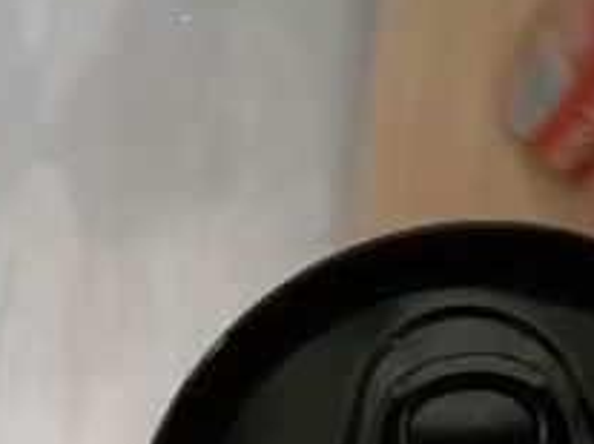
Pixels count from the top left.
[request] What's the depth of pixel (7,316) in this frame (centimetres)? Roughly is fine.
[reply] 31 centimetres or so.
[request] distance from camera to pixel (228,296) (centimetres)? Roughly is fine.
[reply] That's 32 centimetres.
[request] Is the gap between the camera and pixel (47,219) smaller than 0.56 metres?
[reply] Yes
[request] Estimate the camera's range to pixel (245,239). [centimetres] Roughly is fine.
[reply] Around 33 centimetres.
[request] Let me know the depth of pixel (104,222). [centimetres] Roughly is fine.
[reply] It's roughly 32 centimetres from the lens.
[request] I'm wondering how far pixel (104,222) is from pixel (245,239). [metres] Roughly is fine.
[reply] Just about 0.05 metres.
